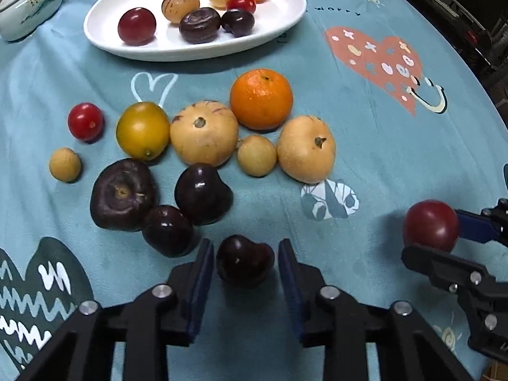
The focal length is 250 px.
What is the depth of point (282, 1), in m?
0.24
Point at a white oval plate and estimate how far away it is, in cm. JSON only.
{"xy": [283, 7], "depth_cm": 23.8}
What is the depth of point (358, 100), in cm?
20.3
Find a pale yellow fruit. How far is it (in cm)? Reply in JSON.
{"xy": [256, 152], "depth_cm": 15.2}
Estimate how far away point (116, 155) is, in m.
0.16
